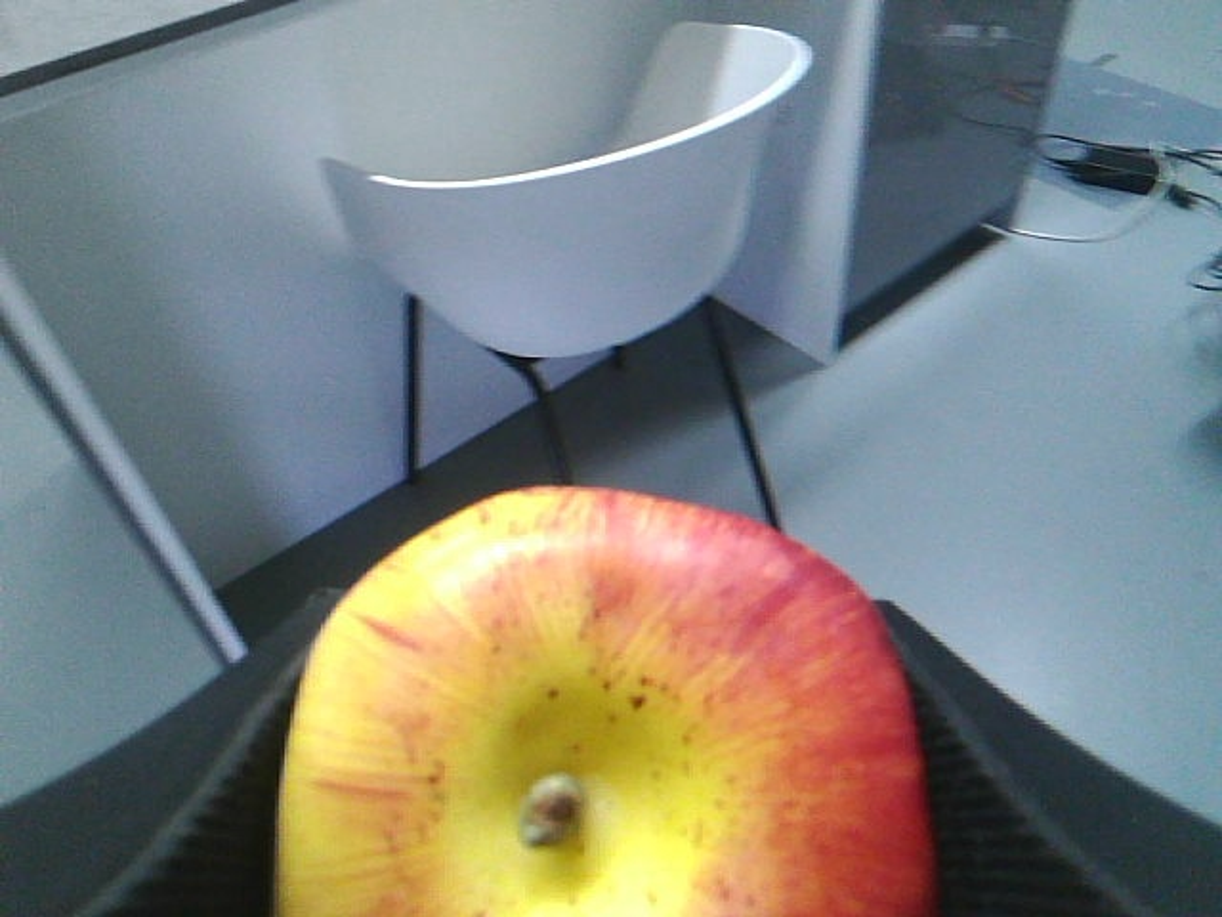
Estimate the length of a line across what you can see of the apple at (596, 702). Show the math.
Physical span ≈ 5.9 cm
Opposite edges: (296, 702), (909, 702)
Span in pixels = 909 − 296 = 613 px
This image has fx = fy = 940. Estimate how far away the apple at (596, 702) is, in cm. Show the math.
Depth = focal length × physical span ÷ span in pixels = 940 × 5.9 ÷ 613 = 9.0 cm
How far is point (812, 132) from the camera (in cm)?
155.0
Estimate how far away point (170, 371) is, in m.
1.168
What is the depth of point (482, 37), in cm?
118.2
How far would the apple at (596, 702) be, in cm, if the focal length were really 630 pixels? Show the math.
Depth = focal length × physical span ÷ span in pixels = 630 × 5.9 ÷ 613 = 6.1 cm
